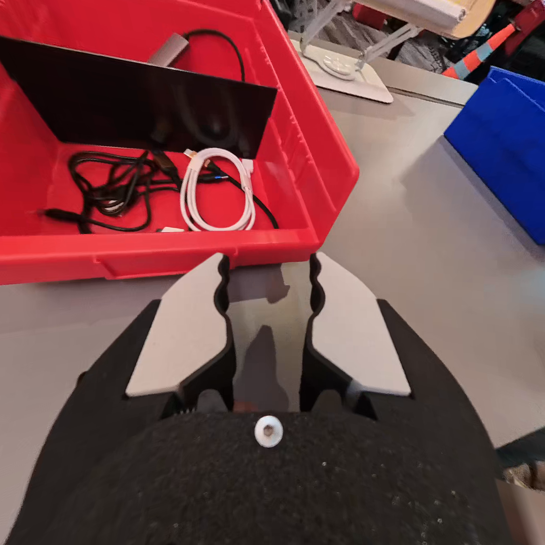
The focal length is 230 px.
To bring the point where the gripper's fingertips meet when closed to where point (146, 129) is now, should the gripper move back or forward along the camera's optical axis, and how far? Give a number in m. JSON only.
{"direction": "forward", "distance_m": 0.070}

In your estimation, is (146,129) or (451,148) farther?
(451,148)

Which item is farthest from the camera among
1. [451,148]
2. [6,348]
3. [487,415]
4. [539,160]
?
[451,148]

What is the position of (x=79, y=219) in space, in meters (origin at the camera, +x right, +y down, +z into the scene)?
(-0.145, -0.040, 0.173)

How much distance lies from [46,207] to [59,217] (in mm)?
20

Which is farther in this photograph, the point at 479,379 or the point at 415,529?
the point at 479,379

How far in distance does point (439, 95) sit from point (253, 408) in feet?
2.534

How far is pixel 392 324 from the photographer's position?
3.17 inches

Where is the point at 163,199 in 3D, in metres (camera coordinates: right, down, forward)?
(-0.099, -0.066, 0.209)

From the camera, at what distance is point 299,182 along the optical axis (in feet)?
0.608

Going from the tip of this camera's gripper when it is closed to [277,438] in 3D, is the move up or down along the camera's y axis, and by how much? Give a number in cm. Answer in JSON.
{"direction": "down", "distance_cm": 4.6}

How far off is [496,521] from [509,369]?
268mm

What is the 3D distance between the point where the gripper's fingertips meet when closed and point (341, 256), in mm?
119

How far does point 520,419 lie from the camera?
20.0 cm

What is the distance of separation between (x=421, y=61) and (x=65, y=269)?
15.105 feet

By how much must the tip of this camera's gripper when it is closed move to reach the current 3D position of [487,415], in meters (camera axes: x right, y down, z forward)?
(0.184, 0.131, 0.051)

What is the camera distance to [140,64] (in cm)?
16.8

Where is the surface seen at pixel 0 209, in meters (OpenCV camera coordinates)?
(-0.166, -0.038, 0.139)

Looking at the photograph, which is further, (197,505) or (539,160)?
(539,160)

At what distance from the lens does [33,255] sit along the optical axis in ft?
0.371

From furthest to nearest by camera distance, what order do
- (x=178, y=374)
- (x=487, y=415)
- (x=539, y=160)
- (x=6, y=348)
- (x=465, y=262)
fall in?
(x=539, y=160), (x=465, y=262), (x=487, y=415), (x=6, y=348), (x=178, y=374)

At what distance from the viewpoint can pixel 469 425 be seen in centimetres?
5.4

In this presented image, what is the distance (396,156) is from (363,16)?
4.460 metres

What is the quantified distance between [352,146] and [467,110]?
24.6 centimetres

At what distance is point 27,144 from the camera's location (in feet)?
0.548

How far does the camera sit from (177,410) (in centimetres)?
6.3

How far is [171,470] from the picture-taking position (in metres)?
0.043
